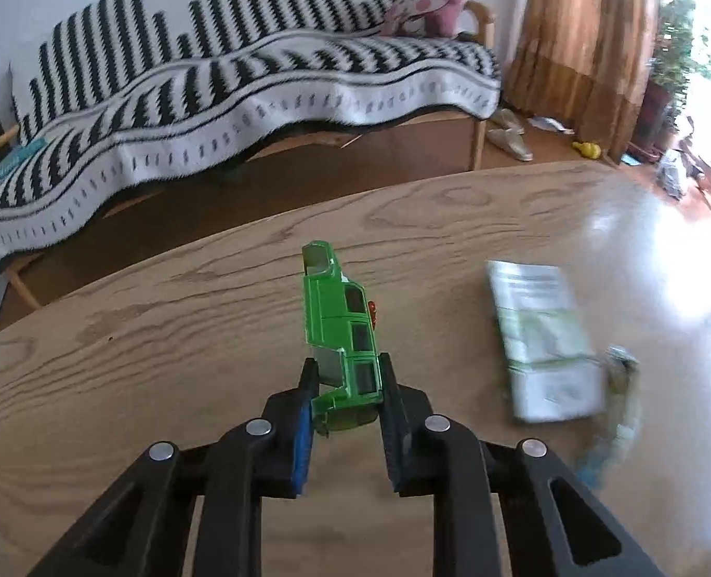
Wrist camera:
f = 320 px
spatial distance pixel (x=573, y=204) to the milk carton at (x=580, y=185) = can't see any milk carton
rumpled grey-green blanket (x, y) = not in view
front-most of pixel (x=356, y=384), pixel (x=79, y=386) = pixel (x=356, y=384)
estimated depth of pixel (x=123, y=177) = 20.5 in
